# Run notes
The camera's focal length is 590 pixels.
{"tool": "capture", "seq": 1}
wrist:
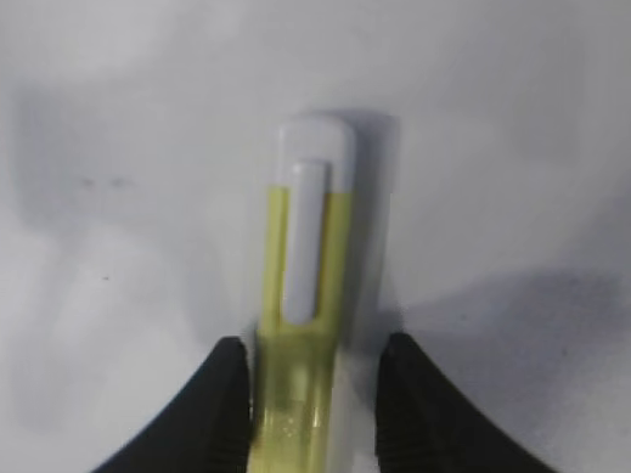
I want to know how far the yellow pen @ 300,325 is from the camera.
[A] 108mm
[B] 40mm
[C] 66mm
[A] 108mm
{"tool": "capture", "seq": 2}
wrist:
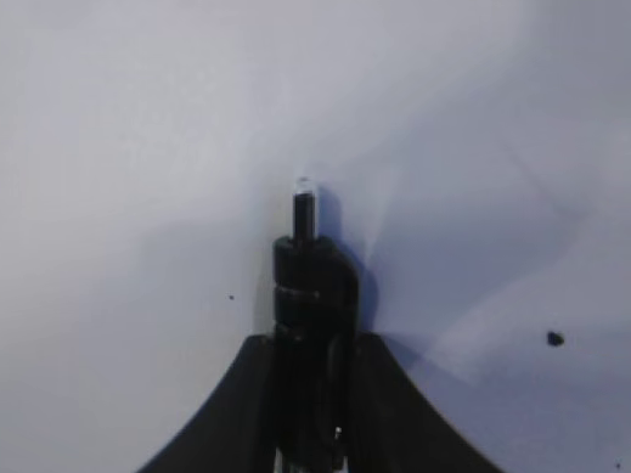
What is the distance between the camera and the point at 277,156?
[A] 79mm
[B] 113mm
[B] 113mm
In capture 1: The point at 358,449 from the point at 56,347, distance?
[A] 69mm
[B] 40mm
[A] 69mm
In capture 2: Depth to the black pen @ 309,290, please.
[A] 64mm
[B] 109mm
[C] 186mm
[B] 109mm
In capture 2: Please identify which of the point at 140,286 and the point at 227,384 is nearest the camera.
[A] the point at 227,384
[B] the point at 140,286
[A] the point at 227,384
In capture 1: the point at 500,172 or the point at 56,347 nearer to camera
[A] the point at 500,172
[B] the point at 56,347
[A] the point at 500,172
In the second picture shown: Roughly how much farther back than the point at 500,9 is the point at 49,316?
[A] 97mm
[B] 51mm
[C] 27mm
[C] 27mm
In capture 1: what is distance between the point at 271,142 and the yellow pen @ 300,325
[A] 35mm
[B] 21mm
[A] 35mm
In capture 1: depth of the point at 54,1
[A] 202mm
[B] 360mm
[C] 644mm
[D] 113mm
[D] 113mm
